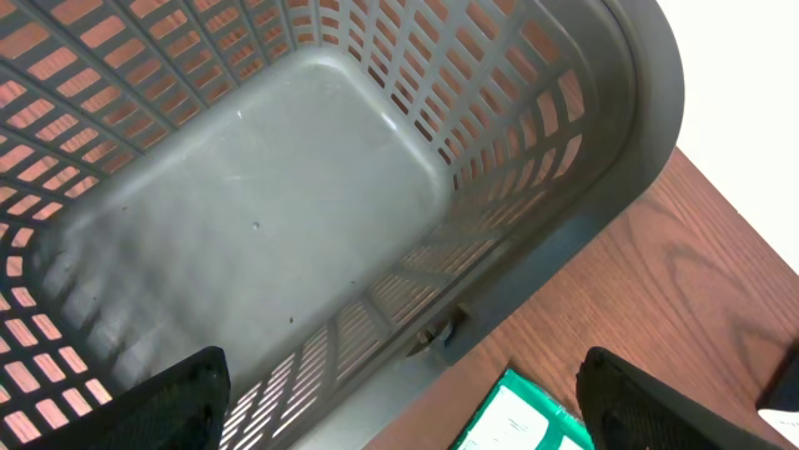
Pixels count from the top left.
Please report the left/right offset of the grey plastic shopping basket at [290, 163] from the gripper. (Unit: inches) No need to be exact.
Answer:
Left: 5 inches.
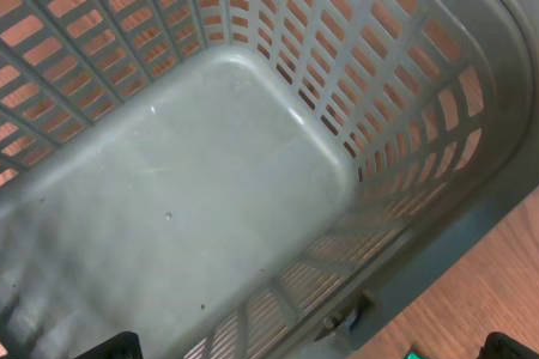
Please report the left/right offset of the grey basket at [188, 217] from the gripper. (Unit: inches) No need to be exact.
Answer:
Left: 5 inches.
